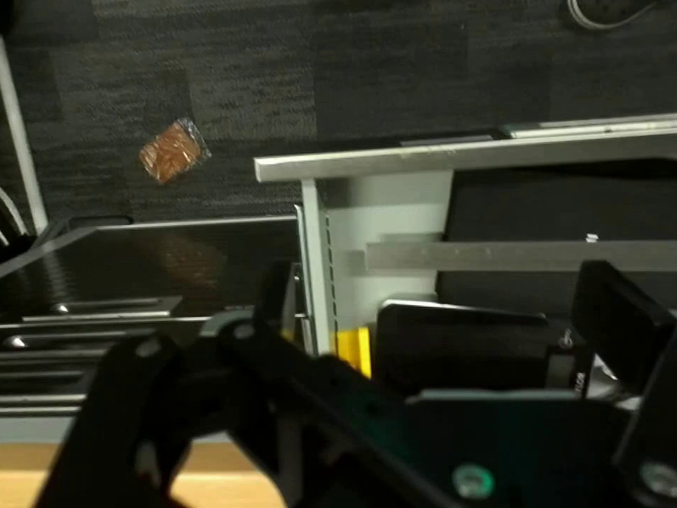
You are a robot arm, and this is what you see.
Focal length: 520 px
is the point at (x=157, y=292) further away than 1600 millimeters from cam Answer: no
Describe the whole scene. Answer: The camera looks down past dark gripper parts at an open drawer holding black items and something yellow. Next to it are glossy dark drawer fronts and a light wood-coloured surface. Beyond them is a dark patterned carpet with a small reddish-brown packet on it.
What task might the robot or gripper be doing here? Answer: Possibly opening or closing a drawer, or handling its contents
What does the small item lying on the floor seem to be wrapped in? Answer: Clear plastic
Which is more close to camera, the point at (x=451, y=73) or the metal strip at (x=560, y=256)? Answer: the metal strip at (x=560, y=256)
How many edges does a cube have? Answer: A cube has twelve edges.
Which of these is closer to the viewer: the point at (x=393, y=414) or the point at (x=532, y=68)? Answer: the point at (x=393, y=414)
